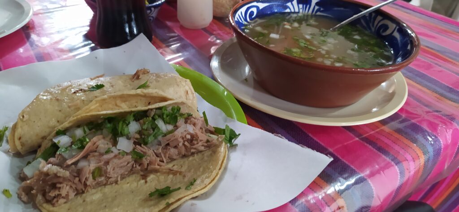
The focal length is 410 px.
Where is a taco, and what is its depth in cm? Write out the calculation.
Pixel: (84, 96)
Edges: (12, 127), (187, 80)
Span in the image = sqrt((187 - 12)**2 + (127 - 80)**2) = 181 px
Real span ~ 14.0 cm
Depth = focal length * real span / span in the image = 410 * 14.0 / 181 = 31.7 cm
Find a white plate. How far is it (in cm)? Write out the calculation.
Pixel: (284, 109)
Edges: (214, 75), (395, 112)
Span in the image = sqrt((395 - 214)**2 + (112 - 75)**2) = 185 px
Real span ~ 16.3 cm
Depth = focal length * real span / span in the image = 410 * 16.3 / 185 = 36.1 cm
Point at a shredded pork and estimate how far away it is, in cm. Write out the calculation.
Pixel: (113, 165)
Edges: (18, 192), (212, 132)
Span in the image = sqrt((212 - 18)**2 + (192 - 132)**2) = 203 px
Real span ~ 14.8 cm
Depth = focal length * real span / span in the image = 410 * 14.8 / 203 = 29.9 cm
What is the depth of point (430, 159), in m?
0.336
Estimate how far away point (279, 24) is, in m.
0.416
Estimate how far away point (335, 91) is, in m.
0.330
